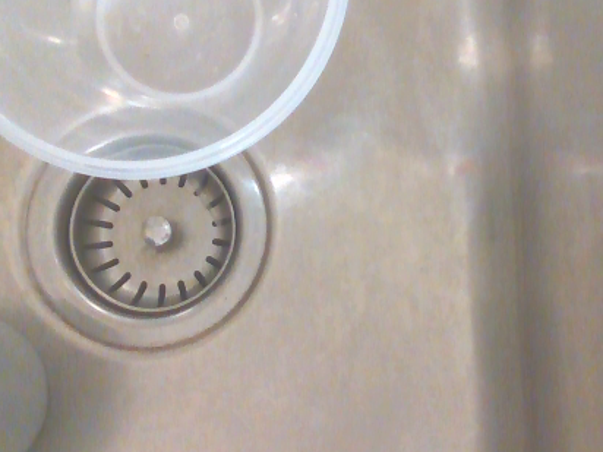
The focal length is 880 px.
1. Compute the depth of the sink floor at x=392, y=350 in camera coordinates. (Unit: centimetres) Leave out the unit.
38.8
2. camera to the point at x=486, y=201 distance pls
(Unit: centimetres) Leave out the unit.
38.6
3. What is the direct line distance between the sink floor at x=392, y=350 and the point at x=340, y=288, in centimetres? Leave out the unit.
3.5
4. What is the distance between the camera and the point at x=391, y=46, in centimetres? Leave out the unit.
40.2
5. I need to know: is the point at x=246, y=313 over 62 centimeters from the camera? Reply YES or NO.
NO
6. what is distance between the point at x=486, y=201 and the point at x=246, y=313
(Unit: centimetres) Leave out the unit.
11.8
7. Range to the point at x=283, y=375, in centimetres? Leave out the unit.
39.4
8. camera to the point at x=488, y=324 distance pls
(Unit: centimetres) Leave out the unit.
37.5
